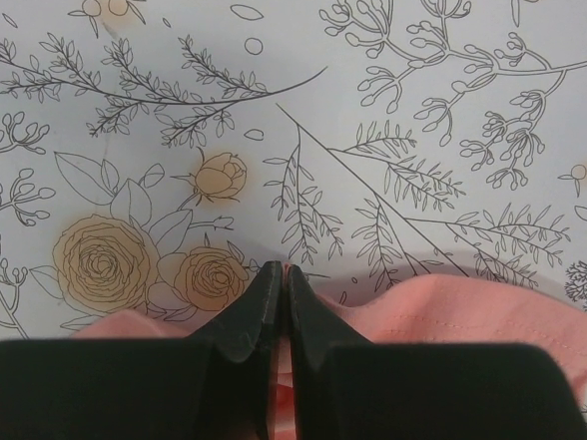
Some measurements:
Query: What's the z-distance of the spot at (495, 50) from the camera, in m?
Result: 0.142 m
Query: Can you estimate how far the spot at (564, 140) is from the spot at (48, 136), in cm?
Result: 19.1 cm
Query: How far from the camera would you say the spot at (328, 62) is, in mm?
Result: 139 mm
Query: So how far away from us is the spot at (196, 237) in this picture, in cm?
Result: 14.8 cm
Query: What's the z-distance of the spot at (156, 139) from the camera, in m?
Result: 0.141 m
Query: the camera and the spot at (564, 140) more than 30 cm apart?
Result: No
